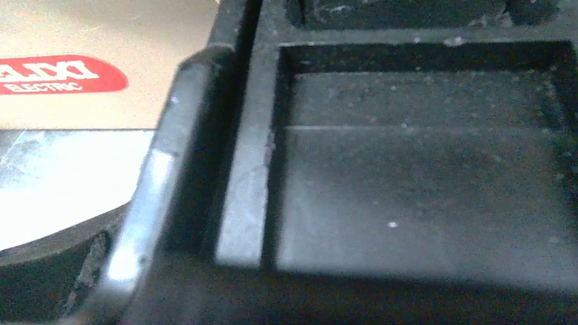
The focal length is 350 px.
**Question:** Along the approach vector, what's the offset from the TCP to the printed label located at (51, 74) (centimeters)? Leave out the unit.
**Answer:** 2

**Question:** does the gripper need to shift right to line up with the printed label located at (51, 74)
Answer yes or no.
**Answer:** no

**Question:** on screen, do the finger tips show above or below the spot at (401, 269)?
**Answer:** above

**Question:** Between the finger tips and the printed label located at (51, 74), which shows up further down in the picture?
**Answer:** the finger tips

